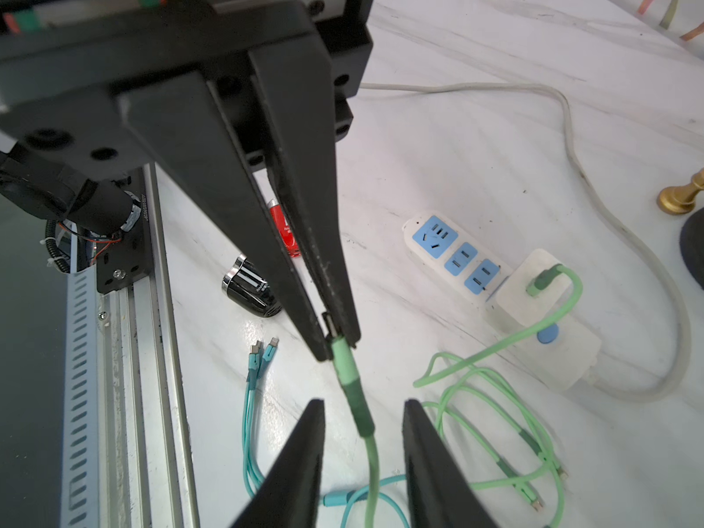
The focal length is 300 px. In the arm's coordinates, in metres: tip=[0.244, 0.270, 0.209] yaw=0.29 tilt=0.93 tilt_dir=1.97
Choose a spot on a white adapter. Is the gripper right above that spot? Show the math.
White adapter: pixel (528, 302)
Going straight down, the gripper lands at: (364, 421)
Gap right in the picture ≈ 0.101 m
Gap up in the picture ≈ 0.069 m
Picture right, in the arm's axes = (cos(yaw), sin(yaw)) = (cos(0.29), sin(0.29)) = (0.958, 0.286)
Picture up, in the arm's axes = (-sin(yaw), cos(yaw)) = (-0.286, 0.958)
Move = gap right × picture right + gap up × picture up = 0.101 × (0.958, 0.286) + 0.069 × (-0.286, 0.958) = (0.077, 0.095) m
New position = tip + move = (0.244, 0.270) + (0.077, 0.095) = (0.321, 0.365) m
Length of the move = √(0.077² + 0.095²) = 0.122 m
Lined up (within 0.02 m)? 0.122 ≥ 0.02, so no
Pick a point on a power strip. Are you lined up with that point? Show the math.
Power strip: pixel (457, 261)
Going straight down, the gripper lands at: (364, 421)
Gap right in the picture ≈ 0.068 m
Gap up in the picture ≈ 0.126 m
Picture right, in the arm's axes = (cos(yaw), sin(yaw)) = (cos(0.29), sin(0.29)) = (0.958, 0.286)
Picture up, in the arm's axes = (-sin(yaw), cos(yaw)) = (-0.286, 0.958)
Move = gap right × picture right + gap up × picture up = 0.068 × (0.958, 0.286) + 0.126 × (-0.286, 0.958) = (0.029, 0.140) m
New position = tip + move = (0.244, 0.270) + (0.029, 0.140) = (0.273, 0.410) m
Length of the move = √(0.029² + 0.140²) = 0.143 m
Lined up (within 0.02 m)? 0.143 ≥ 0.02, so no
